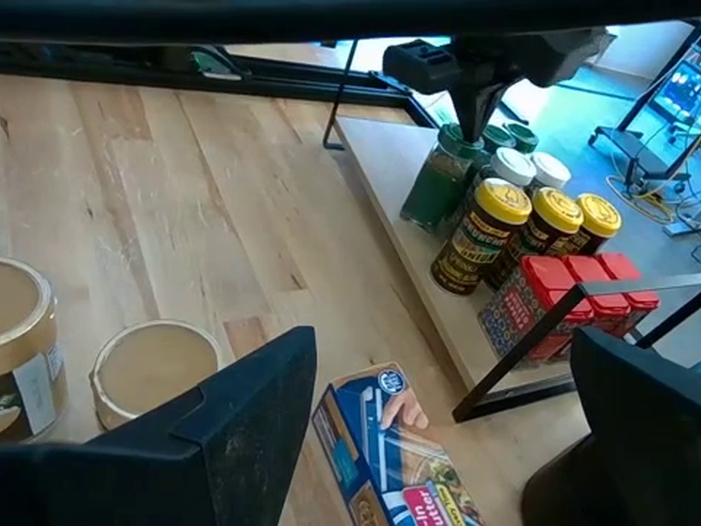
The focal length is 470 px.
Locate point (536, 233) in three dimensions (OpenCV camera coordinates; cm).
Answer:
(17.0, -2.7, 41.7)

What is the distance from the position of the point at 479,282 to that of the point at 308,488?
0.779 ft

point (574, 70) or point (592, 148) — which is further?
point (592, 148)

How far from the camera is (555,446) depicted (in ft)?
1.362

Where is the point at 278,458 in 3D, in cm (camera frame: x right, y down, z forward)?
(-1.2, 3.4, 8.5)

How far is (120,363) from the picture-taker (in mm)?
243

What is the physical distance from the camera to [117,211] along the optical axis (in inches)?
17.95

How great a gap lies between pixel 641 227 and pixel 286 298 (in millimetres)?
2766

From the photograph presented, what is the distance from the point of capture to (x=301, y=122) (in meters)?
0.670

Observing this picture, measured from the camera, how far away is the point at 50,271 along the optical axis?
0.394 meters

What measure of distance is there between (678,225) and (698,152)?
816 mm

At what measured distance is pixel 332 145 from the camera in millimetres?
652

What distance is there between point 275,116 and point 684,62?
12.164 feet

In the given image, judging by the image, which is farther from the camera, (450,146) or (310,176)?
(310,176)

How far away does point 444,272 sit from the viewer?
1.450 feet

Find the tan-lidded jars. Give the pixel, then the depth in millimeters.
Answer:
[28,364], 253 millimeters

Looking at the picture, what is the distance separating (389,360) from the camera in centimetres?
43.1

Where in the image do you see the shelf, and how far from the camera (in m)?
(416, 254), 0.474 m

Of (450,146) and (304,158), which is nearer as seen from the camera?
(450,146)
